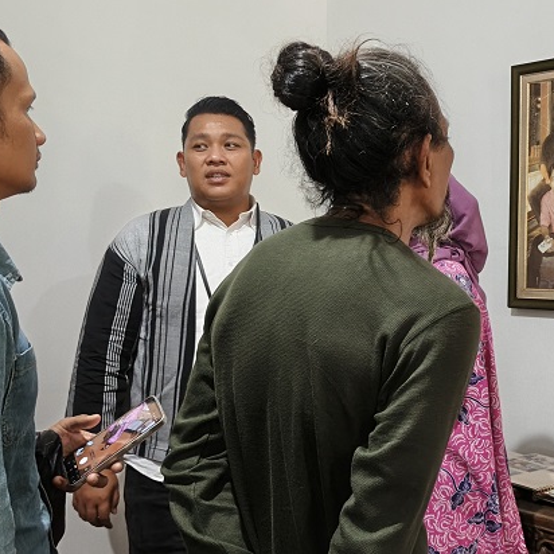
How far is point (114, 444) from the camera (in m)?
1.369
